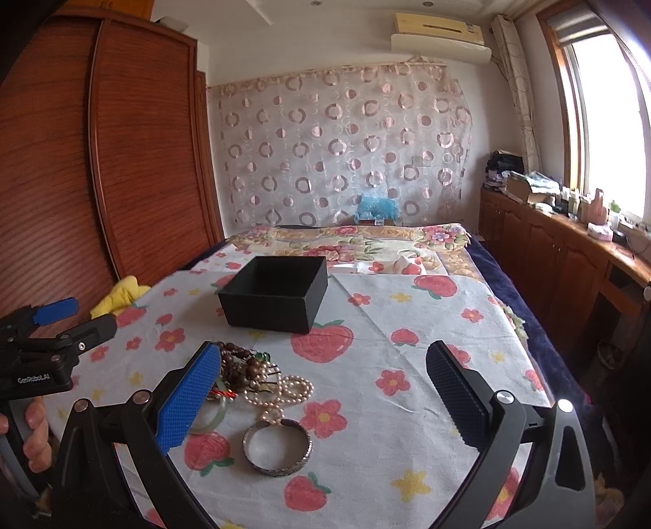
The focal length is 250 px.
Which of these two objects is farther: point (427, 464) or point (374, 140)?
point (374, 140)

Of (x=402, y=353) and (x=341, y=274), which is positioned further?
(x=341, y=274)

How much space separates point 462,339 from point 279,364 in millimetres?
228

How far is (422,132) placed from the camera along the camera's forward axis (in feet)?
5.659

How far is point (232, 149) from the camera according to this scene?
202.8cm

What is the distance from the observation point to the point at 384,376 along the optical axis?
0.246 meters

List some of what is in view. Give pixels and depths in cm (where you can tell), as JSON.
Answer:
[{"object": "open black box", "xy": [277, 293]}, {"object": "floral cloth", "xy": [407, 326], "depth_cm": 31.6}]

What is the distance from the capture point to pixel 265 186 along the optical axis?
2.161 meters

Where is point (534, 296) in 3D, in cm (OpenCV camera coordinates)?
(129.6, 13.7, 113.9)

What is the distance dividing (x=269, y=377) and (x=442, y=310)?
0.255 m

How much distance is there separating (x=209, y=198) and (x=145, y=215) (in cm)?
50.9

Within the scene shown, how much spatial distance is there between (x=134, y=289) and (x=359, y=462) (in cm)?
73.4

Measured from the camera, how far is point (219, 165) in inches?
82.93

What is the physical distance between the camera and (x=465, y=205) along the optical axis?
75.78 inches

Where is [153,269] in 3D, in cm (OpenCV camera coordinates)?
(-77.6, -2.5, 94.3)

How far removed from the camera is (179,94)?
0.914 m

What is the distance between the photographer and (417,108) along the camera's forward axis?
64.46 inches

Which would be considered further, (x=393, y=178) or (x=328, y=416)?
(x=393, y=178)
